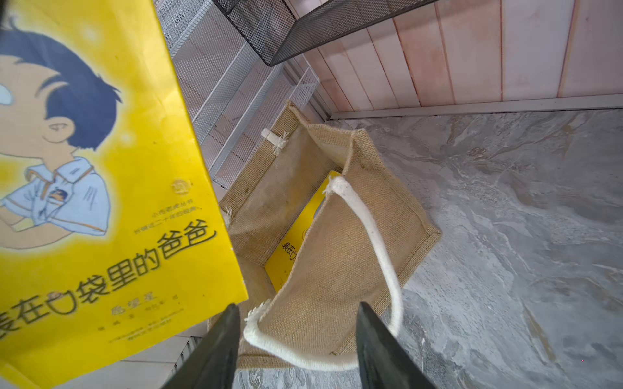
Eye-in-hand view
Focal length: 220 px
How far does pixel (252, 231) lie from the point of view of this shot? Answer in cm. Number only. 35.5
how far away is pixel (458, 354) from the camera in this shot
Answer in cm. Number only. 26.4
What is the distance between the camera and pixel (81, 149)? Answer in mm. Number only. 101
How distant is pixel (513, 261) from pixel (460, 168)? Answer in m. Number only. 0.148
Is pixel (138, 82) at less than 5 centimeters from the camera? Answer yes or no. no
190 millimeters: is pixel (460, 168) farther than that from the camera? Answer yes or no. yes
